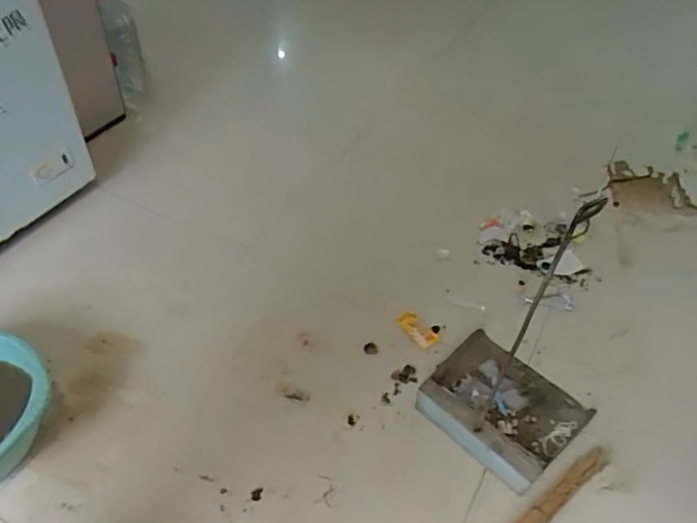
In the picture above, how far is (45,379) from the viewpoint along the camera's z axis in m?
1.15

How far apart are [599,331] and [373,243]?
594 mm

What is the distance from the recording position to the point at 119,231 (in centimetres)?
150.8

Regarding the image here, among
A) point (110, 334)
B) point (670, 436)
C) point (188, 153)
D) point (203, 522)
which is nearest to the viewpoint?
point (203, 522)

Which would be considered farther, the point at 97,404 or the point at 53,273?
the point at 53,273

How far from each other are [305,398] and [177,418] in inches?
10.65

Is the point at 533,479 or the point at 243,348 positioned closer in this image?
the point at 533,479

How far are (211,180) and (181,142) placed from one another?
18.0 cm

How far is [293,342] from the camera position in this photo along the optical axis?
1355 millimetres

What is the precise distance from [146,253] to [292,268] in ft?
1.24

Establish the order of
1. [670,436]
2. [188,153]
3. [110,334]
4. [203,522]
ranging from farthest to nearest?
1. [188,153]
2. [110,334]
3. [670,436]
4. [203,522]

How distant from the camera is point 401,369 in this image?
1.31 meters

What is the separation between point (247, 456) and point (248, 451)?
1.0 centimetres

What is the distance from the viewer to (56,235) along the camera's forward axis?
1481 mm

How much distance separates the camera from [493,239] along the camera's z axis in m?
1.53

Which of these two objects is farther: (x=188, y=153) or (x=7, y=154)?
(x=188, y=153)

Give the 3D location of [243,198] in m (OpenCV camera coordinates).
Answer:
(-0.302, -0.180, 1.658)

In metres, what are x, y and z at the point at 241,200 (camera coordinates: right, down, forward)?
(-0.305, -0.173, 1.651)

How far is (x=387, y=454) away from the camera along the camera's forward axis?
46.73 inches

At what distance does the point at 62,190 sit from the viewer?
4.682ft

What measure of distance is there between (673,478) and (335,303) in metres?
0.81

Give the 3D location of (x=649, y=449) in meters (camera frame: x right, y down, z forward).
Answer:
(0.616, 0.385, 1.184)

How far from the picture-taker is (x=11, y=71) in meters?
1.14
